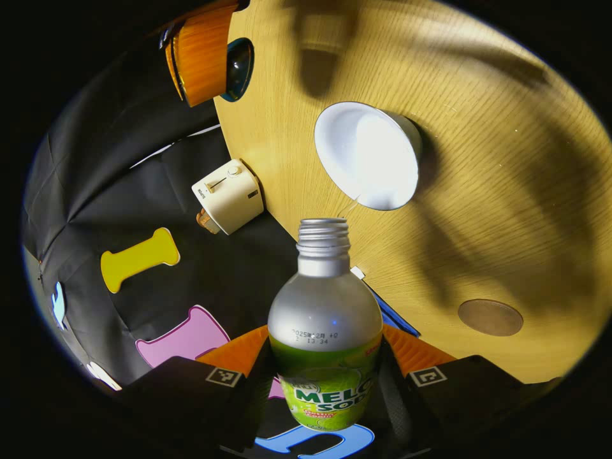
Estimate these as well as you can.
point column 455, row 222 range from camera	0.14 meters.
real distance point column 413, row 165 to the white teacup at column 368, row 156	0.05 meters.
the silver bottle at column 325, row 331 depth estimate	0.08 meters.
straight-line distance the silver bottle at column 325, row 331 to point column 440, row 95	0.16 meters.
